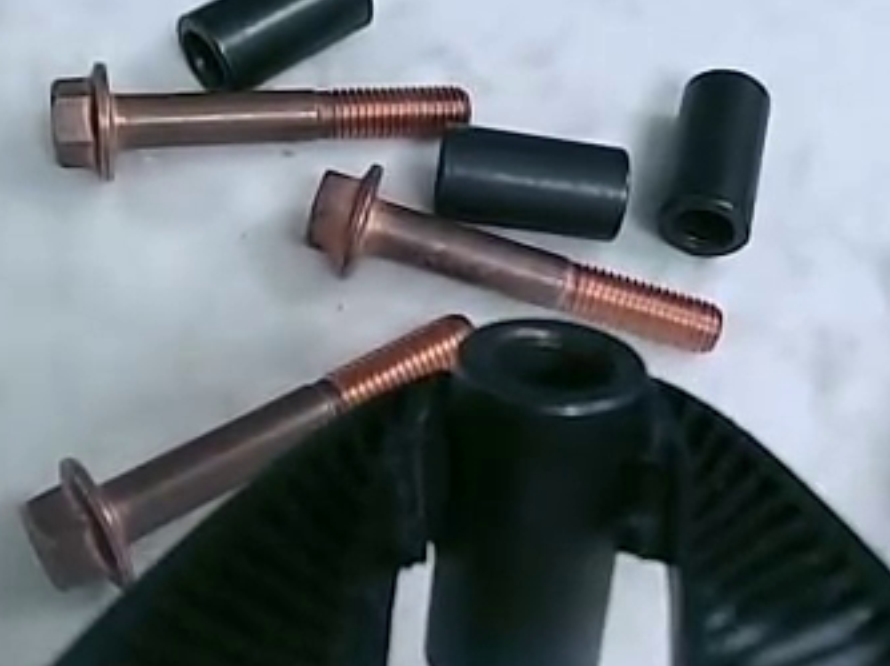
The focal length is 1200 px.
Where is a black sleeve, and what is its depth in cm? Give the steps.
Location: (528, 539)
Endpoints: (441, 508), (621, 526)
Size in pixels = sqrt((621 - 441)^2 + (526 - 508)^2) = 181 px
Real size: about 1.9 cm
Distance = focal length * real size / size in pixels = 1200 * 1.9 / 181 = 12.6 cm
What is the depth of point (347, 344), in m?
0.201
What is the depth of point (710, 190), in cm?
21.6
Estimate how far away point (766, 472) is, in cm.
11.5
